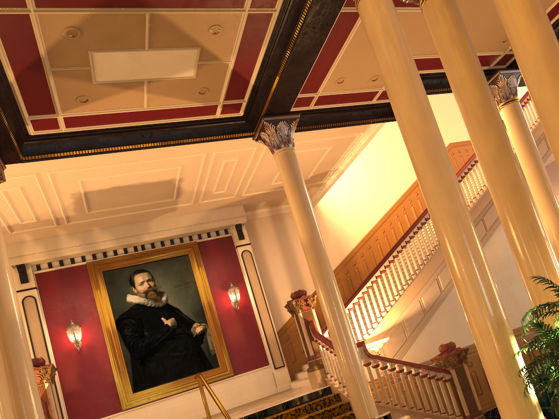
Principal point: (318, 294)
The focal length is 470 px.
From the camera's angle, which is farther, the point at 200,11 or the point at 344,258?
the point at 344,258

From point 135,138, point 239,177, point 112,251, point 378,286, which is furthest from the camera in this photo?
point 378,286

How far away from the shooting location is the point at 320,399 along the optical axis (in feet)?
25.2

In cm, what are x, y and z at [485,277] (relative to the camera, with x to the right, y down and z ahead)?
(153, -15, 431)

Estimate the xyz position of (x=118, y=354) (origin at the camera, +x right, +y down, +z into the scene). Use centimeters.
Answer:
(-439, 136, 1056)

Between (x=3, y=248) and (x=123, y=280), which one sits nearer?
(x=3, y=248)

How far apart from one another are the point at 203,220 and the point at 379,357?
6.27 meters

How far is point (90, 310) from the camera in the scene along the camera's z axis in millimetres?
10621

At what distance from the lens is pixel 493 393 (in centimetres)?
435

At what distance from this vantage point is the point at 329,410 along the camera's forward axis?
24.3ft

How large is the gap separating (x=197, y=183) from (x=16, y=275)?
14.4ft

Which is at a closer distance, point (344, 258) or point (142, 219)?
point (142, 219)

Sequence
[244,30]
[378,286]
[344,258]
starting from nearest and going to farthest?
1. [244,30]
2. [378,286]
3. [344,258]

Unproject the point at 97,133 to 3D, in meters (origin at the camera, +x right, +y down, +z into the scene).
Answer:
(-3.24, -2.35, 6.96)

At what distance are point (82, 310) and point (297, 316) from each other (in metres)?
5.31

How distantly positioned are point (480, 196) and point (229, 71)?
634cm

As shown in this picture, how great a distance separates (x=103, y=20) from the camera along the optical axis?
511 cm

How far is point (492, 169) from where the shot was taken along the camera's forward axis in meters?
4.82

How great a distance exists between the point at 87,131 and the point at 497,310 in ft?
20.2

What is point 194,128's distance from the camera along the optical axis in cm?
757

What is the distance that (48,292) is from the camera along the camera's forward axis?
1041cm

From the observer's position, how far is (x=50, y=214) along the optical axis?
9.28m

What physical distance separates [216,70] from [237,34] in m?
0.71
